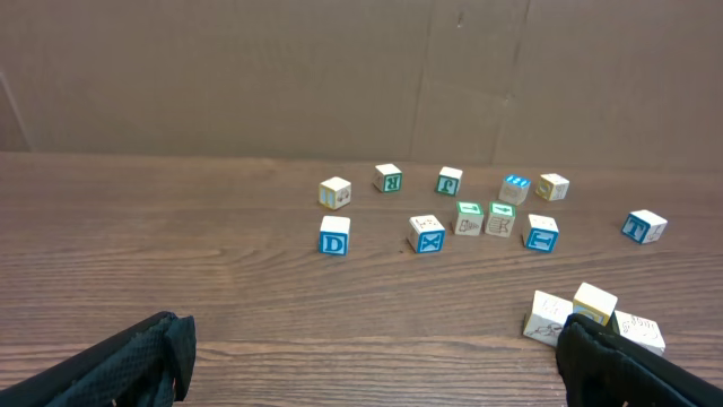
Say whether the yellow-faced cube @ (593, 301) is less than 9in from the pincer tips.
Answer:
nope
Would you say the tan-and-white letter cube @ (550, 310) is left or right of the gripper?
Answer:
The tan-and-white letter cube @ (550, 310) lies to the gripper's right.
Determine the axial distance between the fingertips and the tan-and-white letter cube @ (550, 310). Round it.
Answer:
For the fingertips to be even with the tan-and-white letter cube @ (550, 310), the arm must advance 6in.
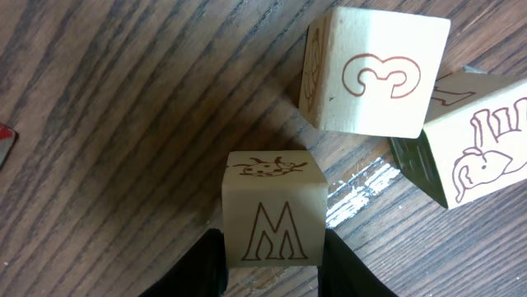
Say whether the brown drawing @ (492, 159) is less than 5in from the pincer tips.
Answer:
yep
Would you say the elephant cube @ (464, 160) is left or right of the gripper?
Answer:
The elephant cube @ (464, 160) lies to the gripper's right.
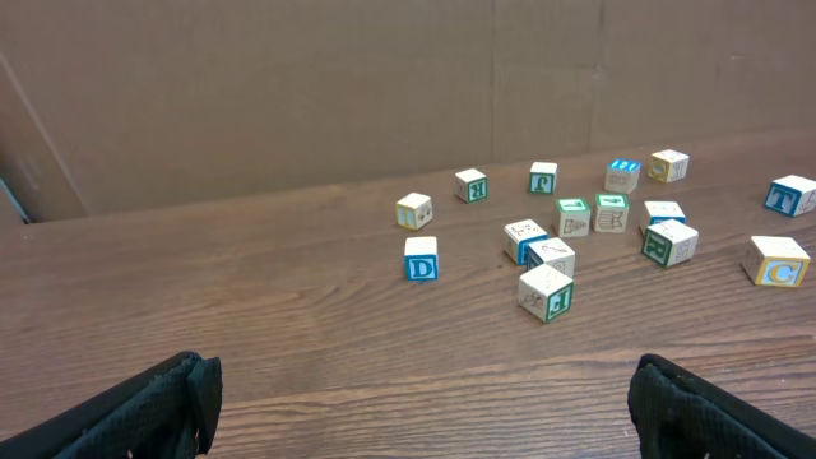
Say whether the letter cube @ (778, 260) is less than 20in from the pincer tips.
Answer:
yep
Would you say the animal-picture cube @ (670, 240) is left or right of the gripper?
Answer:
The animal-picture cube @ (670, 240) lies to the gripper's right.
